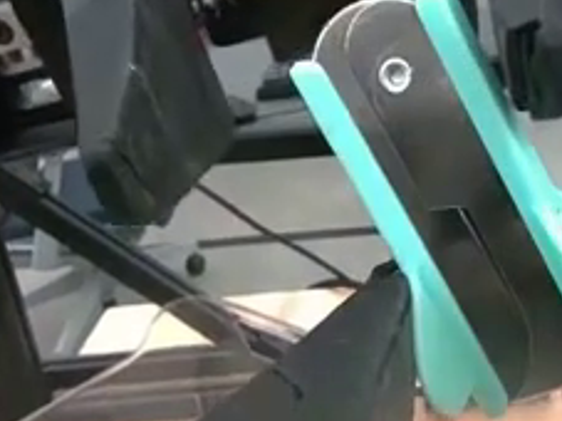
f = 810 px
I need to know which is nearer the camera, the teal stapler remover at pixel (446, 194) or pixel (283, 380). pixel (283, 380)
I need to know which is nearer the camera, pixel (432, 238) or pixel (377, 372). pixel (377, 372)
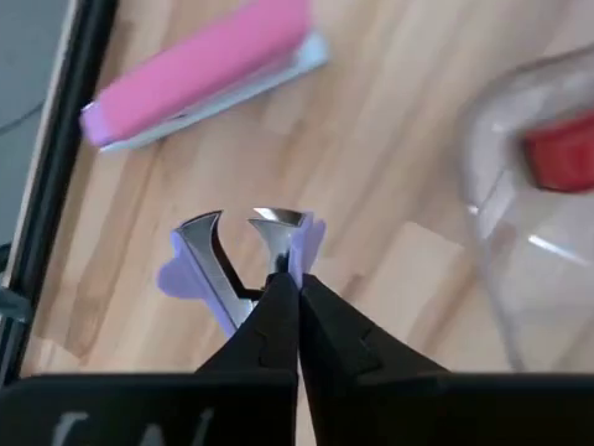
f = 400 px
I need to know which is nearer the camera, the pink stapler at pixel (203, 68) or the purple staple remover at pixel (208, 263). the purple staple remover
I need to know which is nearer the camera, pixel (166, 88) or pixel (89, 271). pixel (166, 88)
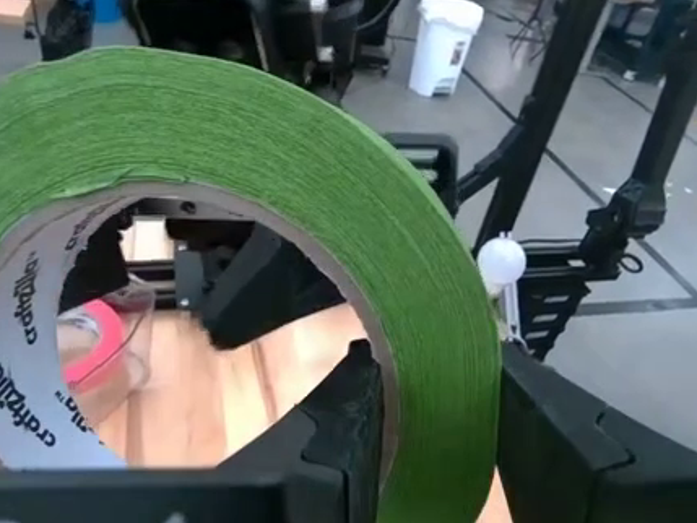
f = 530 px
I need to know which is nearer the camera, pixel (410, 405) or pixel (296, 26). pixel (410, 405)
I need to know which is nearer the camera, pixel (653, 325) or pixel (632, 99). pixel (653, 325)
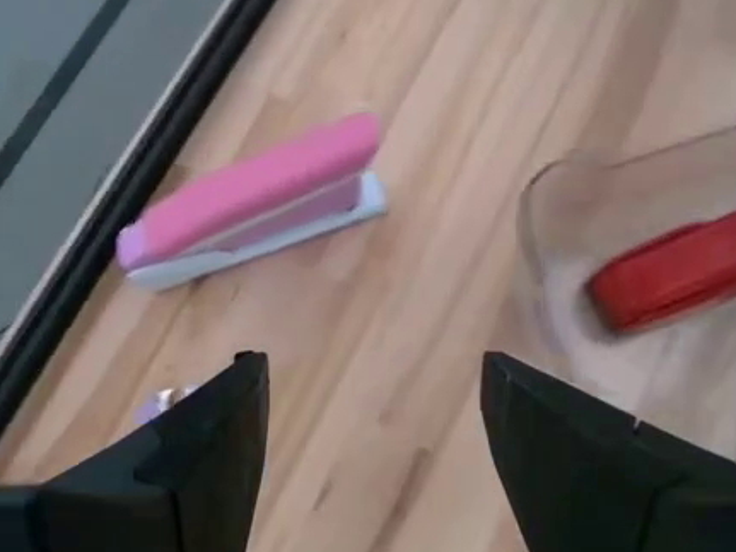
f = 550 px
I need to know which is nearer the camera, pixel (137, 69) or pixel (699, 311). pixel (699, 311)
I need to know which is nearer the camera, the pink stapler at pixel (251, 199) or pixel (427, 250). the pink stapler at pixel (251, 199)
